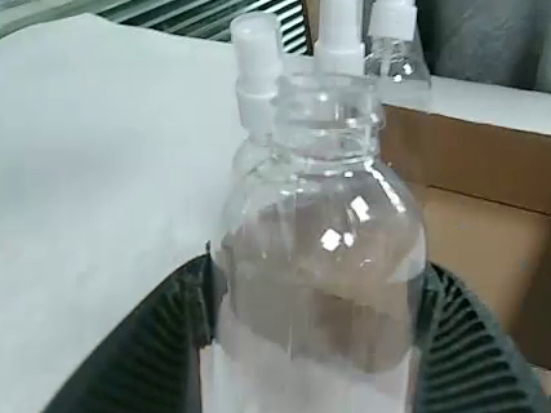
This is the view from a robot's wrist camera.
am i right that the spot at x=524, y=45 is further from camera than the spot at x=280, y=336 yep
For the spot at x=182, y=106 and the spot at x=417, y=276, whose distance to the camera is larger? the spot at x=182, y=106
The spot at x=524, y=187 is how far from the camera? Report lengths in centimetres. approx. 34.8 cm
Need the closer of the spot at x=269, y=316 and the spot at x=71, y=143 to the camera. the spot at x=269, y=316
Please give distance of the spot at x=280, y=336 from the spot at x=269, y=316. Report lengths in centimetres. approx. 0.5 cm
